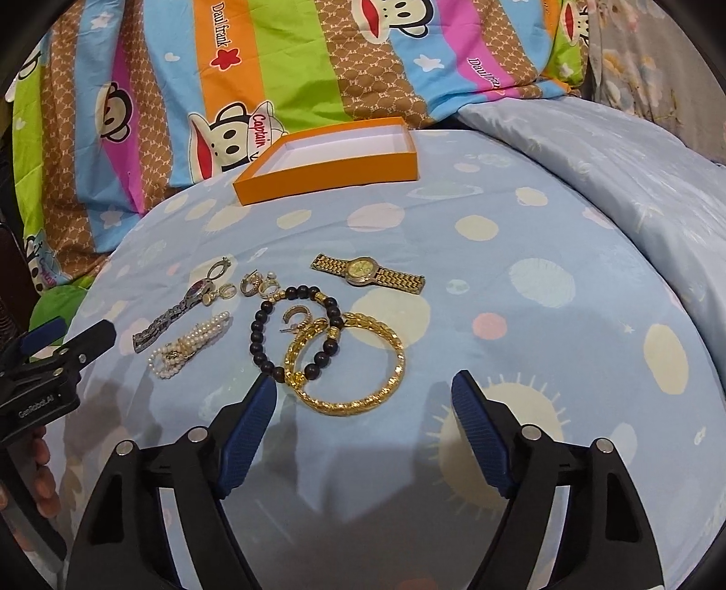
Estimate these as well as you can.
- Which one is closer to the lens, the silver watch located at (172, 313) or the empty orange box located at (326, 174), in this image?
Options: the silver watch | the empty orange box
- the silver watch
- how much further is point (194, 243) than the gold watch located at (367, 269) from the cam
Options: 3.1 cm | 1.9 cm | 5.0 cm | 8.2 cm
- 8.2 cm
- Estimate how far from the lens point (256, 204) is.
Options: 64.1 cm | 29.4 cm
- 29.4 cm
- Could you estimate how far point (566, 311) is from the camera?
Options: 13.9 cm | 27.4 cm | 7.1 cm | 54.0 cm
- 13.9 cm
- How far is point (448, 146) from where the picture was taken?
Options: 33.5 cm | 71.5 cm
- 33.5 cm
